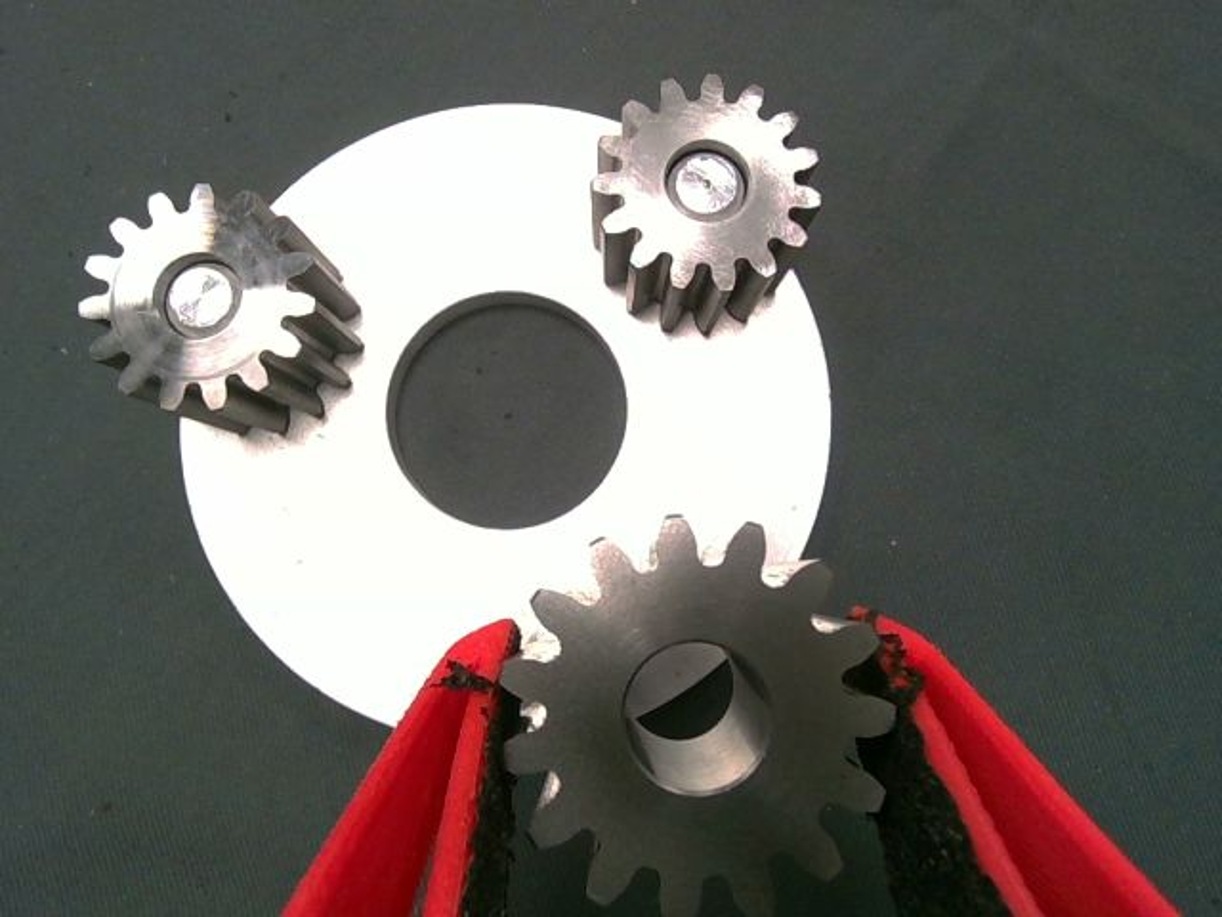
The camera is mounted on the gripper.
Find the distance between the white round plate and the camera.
14.8 cm.
